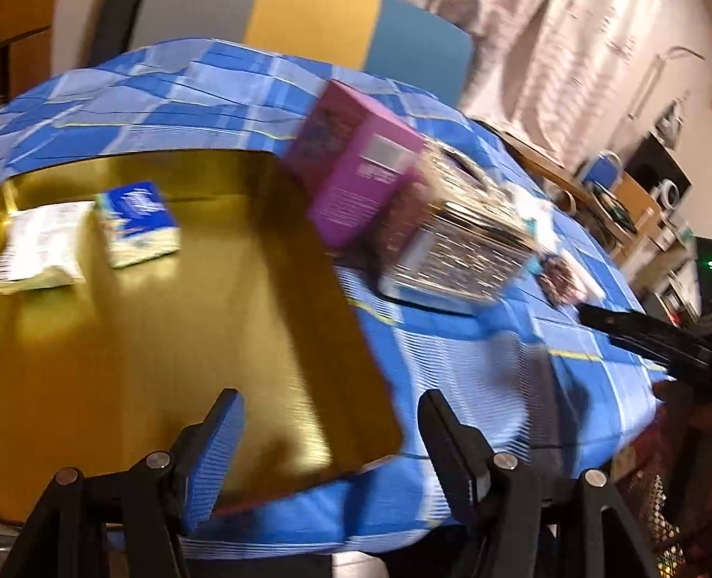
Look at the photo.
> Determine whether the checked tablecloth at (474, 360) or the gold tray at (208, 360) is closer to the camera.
the gold tray
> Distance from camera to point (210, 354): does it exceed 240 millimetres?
No.
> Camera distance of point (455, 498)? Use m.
Roughly 0.073 metres from the viewpoint.
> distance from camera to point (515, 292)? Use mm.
Approximately 341 millimetres.
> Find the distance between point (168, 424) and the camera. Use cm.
Maybe 15.1 centimetres.
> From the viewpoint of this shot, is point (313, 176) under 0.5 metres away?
Yes.
